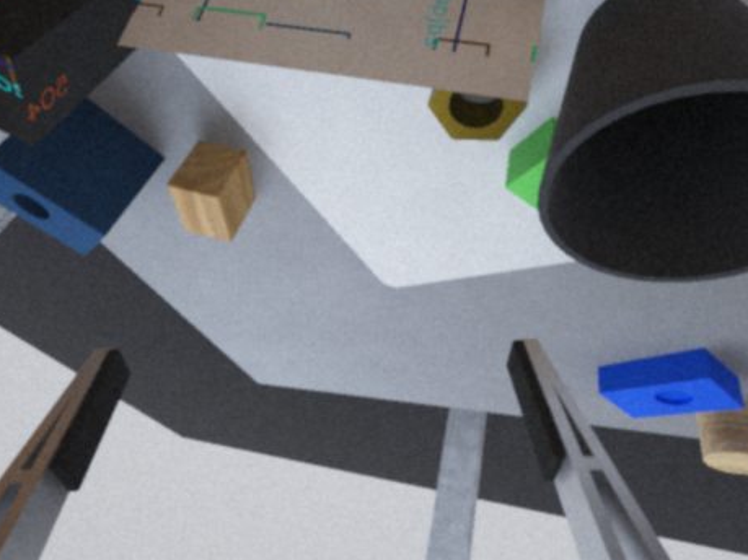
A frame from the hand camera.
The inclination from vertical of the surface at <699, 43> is 7°.
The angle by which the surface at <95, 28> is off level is 90°.
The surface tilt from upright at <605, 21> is 8°.
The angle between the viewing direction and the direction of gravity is 57°.
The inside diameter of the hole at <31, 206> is 2 cm.
